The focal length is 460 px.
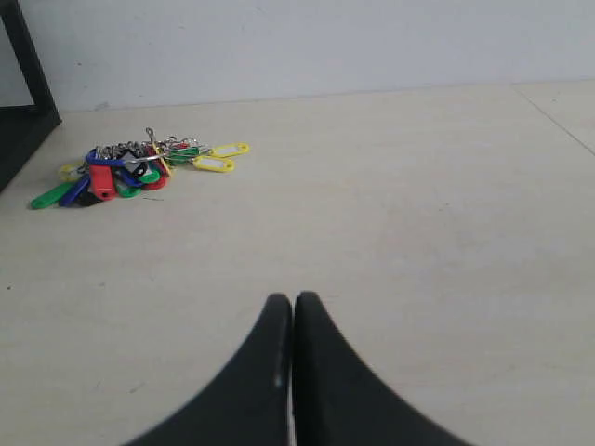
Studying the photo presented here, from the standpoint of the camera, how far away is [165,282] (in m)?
0.37

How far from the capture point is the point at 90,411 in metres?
0.28

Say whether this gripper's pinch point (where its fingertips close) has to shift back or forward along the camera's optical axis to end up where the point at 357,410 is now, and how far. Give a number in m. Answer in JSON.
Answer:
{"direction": "back", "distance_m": 0.052}

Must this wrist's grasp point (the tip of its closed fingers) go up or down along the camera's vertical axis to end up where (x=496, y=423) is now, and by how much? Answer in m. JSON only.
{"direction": "down", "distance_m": 0.095}

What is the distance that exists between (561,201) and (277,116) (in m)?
0.35

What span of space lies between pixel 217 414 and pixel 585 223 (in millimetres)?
442

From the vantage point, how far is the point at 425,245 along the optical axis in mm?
397

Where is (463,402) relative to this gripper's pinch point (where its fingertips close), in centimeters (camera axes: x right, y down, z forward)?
(10.1, 8.8, 15.9)

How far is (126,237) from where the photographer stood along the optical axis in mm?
424

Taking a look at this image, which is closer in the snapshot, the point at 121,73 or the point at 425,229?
the point at 425,229

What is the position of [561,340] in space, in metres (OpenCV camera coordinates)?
(0.180, 0.092, 0.313)

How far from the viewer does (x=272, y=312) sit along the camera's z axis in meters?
0.10

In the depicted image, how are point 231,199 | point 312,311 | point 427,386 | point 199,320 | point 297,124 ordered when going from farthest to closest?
point 297,124 > point 231,199 > point 199,320 > point 427,386 > point 312,311

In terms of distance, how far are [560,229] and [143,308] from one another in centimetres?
36.0

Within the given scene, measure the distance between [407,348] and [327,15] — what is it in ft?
1.50

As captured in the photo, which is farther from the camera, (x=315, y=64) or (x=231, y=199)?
(x=315, y=64)

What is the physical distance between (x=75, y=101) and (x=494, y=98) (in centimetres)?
59.0

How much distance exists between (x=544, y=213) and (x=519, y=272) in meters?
0.09

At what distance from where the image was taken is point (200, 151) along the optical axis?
1.795 ft

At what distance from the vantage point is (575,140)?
53.6 centimetres

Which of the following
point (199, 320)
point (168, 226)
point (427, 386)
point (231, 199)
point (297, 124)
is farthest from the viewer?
point (297, 124)

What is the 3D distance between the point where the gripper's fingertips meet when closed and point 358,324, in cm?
22.2

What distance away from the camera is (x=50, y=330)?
33.9 cm

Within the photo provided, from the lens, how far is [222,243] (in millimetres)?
410

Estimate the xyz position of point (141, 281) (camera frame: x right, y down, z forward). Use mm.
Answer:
(-126, 63, 377)

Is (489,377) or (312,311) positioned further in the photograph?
(489,377)

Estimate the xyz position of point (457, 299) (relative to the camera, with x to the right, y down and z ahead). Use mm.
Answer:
(121, 71, 346)
